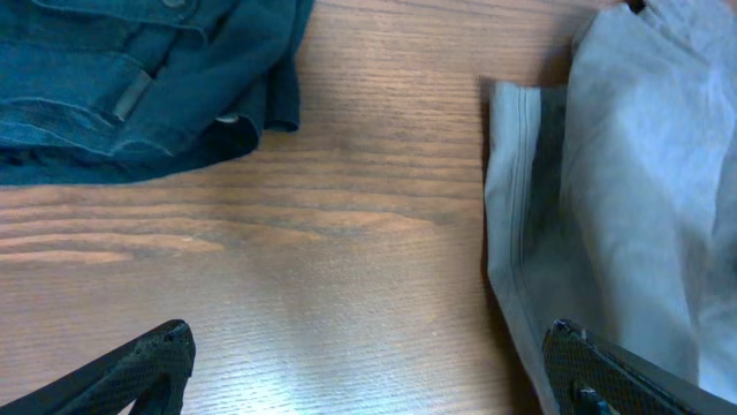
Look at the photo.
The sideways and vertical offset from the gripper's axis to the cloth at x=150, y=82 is 12.7 cm to the left and 4.3 cm up.
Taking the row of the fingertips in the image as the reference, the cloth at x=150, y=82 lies above it.
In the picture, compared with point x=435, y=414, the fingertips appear higher.
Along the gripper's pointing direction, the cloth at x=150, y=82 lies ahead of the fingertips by 15.2 cm.
